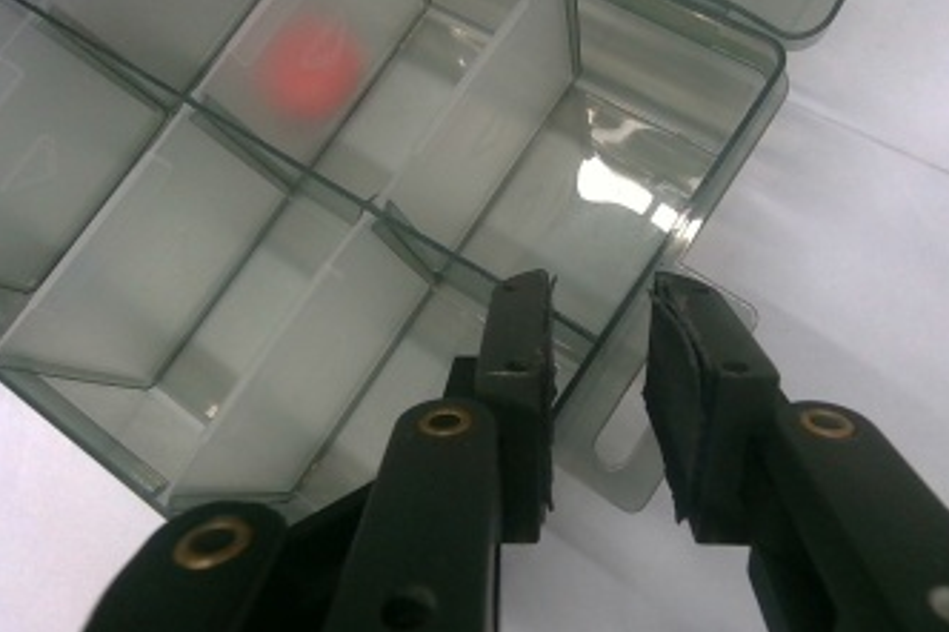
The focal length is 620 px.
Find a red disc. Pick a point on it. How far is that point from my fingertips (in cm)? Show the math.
Where the fingertips would meet: pixel (599, 347), depth ≈ 11.2 cm
Red disc: pixel (310, 70), depth ≈ 14.8 cm
Forward = object depth − fingertip depth = 14.8 − 11.2 = 3.6 cm
Right of the fingertips ≈ -6.6 cm
Down from the fingertips ≈ -6.4 cm
Distance = √(forward² + right² + down²) = √(3.6² + (-6.6)² + (-6.4)²) = 9.9 cm
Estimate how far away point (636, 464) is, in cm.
13.5
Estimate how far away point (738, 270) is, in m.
0.146
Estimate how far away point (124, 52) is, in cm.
15.6
